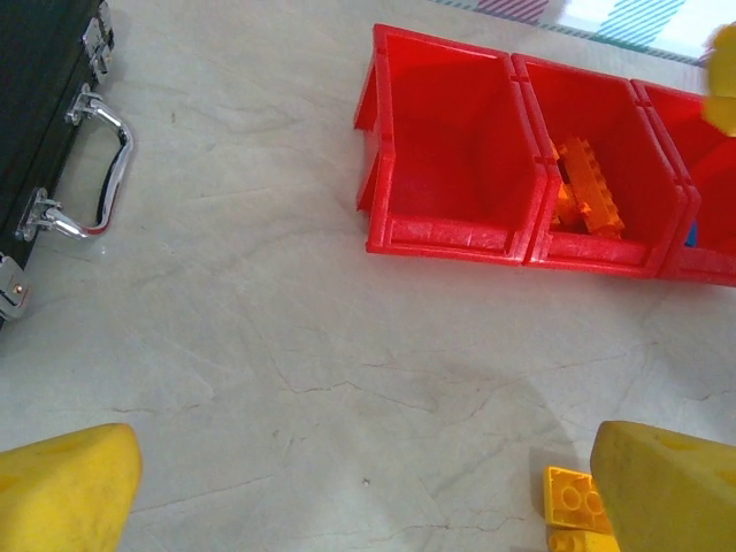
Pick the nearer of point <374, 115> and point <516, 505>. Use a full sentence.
Of point <374, 115> and point <516, 505>, the shallower in depth is point <516, 505>.
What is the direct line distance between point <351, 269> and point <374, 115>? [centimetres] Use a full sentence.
Going straight from point <351, 269> to point <374, 115> covers 14.1 centimetres.
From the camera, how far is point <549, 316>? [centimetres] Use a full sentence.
Point <549, 316> has a depth from the camera of 35.5 centimetres.
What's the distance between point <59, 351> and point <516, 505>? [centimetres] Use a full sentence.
Going straight from point <59, 351> to point <516, 505> covers 29.1 centimetres.
